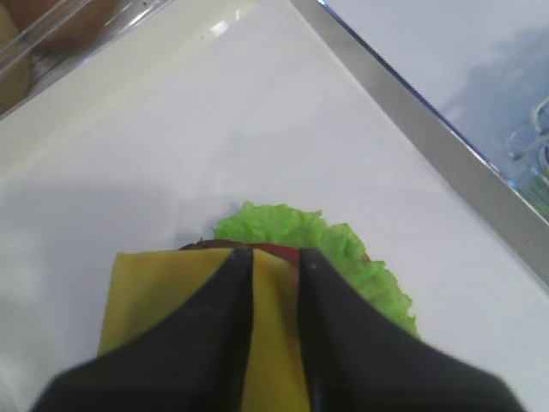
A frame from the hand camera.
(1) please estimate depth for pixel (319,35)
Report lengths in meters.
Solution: Roughly 0.232 m.
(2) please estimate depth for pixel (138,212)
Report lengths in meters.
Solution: Roughly 0.219 m.
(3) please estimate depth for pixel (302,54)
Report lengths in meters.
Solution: Roughly 0.233 m.
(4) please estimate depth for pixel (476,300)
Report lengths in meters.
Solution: Roughly 0.188 m.
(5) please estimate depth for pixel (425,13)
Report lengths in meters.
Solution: Roughly 0.234 m.
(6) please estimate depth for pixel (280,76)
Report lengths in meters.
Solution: Roughly 0.231 m.
